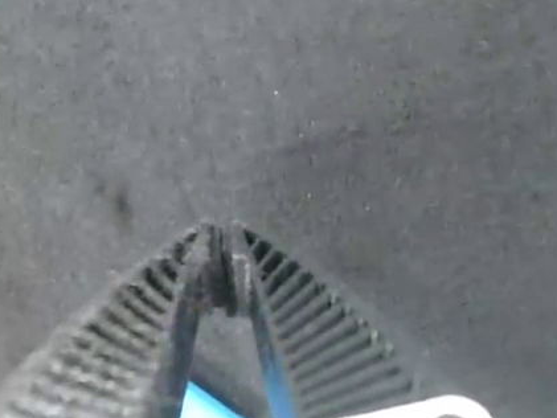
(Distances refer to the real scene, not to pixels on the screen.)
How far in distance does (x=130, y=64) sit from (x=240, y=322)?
0.238 feet

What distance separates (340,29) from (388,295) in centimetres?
7.0

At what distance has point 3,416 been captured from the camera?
8.2 centimetres

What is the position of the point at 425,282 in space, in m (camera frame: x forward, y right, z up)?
(0.156, 0.037, -0.019)

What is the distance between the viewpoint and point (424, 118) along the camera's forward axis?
0.505 ft

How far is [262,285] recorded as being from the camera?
0.361 ft

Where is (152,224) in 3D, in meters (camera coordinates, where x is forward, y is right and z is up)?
(0.156, -0.033, -0.004)

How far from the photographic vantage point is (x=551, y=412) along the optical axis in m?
0.16

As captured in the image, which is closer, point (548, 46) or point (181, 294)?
point (181, 294)

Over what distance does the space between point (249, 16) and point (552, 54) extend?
7.9cm

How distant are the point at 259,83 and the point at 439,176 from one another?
0.171 feet

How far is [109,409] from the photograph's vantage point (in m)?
0.08

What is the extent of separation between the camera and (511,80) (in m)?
0.15

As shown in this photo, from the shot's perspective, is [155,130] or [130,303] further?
[155,130]

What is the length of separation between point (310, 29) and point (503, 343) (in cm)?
9.4

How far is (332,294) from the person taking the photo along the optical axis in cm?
10.5

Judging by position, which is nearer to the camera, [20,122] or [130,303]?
[130,303]

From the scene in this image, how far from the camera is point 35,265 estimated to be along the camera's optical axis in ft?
0.51

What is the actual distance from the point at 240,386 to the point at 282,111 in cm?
7.1

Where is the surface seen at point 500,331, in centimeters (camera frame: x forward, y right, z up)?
(15.6, 5.6, -3.1)

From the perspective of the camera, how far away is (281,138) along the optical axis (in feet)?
0.51
